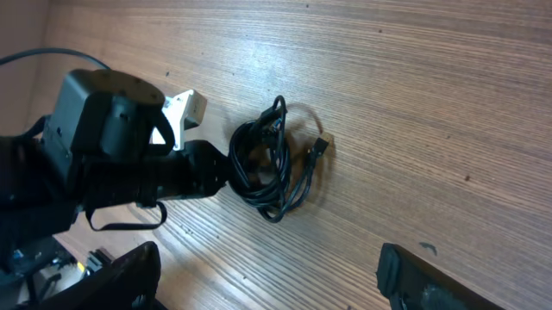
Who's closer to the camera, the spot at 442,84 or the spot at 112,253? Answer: spot at 442,84
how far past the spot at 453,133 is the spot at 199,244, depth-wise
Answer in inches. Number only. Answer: 5.9
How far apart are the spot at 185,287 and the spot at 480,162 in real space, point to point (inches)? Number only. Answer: 17.2
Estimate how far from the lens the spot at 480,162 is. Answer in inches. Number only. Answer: 10.8
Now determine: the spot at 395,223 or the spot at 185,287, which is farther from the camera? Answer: spot at 185,287
